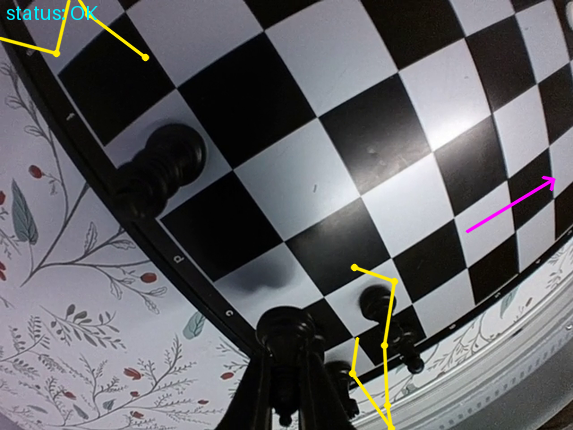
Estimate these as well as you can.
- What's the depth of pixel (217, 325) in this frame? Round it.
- Measured from the camera, pixel (217, 325) is 5 in away.
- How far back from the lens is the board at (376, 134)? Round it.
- The z-distance from the camera to the board at (376, 134) is 4 in.
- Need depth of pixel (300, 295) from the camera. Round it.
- The distance between the lens and pixel (300, 295) is 5 in.
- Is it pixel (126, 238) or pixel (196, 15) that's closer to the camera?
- Out of pixel (126, 238) and pixel (196, 15), closest to the camera is pixel (196, 15).
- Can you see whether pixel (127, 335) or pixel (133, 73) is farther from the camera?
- Of the pair pixel (127, 335) and pixel (133, 73), the one farther out is pixel (127, 335).
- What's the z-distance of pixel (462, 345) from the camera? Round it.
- Pixel (462, 345) is at a depth of 7 in.
